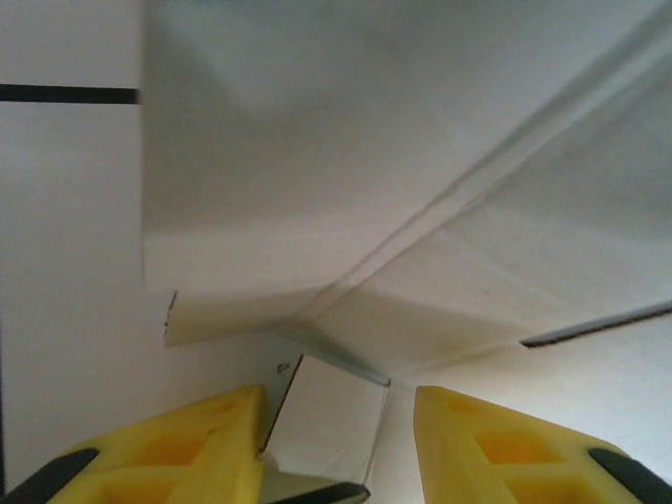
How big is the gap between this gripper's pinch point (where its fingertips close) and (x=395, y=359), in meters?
0.02

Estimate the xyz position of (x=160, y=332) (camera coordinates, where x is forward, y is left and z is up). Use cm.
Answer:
(9.2, 3.9, -1.7)

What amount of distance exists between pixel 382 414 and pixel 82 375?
6.9cm

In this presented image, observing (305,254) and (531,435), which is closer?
(531,435)

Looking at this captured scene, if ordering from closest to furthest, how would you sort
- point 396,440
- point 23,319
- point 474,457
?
point 474,457 < point 23,319 < point 396,440

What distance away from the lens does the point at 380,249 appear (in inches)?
4.34

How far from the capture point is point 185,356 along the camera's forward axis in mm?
92

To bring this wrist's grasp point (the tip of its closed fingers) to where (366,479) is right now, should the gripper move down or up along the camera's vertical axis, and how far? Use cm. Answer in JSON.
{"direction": "down", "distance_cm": 2.0}

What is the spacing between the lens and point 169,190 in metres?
0.10

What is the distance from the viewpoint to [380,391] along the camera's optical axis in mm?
103

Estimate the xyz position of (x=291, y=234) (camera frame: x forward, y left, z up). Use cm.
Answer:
(10.4, 1.1, 0.5)

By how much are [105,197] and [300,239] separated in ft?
0.15

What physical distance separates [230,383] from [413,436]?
0.05m

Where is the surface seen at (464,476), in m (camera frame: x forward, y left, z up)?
(0.061, -0.019, -0.033)

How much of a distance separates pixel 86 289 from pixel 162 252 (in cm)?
1.7

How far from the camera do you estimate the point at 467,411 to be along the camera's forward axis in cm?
7.8

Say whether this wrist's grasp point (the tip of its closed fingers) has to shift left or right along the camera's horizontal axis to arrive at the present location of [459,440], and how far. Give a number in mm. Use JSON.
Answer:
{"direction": "right", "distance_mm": 19}

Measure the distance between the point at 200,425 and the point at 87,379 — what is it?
32 millimetres

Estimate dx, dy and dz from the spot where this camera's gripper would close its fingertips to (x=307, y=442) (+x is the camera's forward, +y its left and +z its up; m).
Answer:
(0.000, 0.008, -0.009)

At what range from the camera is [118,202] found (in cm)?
9.3

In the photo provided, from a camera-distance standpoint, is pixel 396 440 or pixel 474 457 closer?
pixel 474 457

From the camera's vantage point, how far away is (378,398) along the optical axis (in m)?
0.10

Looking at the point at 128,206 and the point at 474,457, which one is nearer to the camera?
the point at 474,457

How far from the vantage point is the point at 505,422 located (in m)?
0.07

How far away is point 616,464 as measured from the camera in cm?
6.0

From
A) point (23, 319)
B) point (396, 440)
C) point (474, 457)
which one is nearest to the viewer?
point (474, 457)
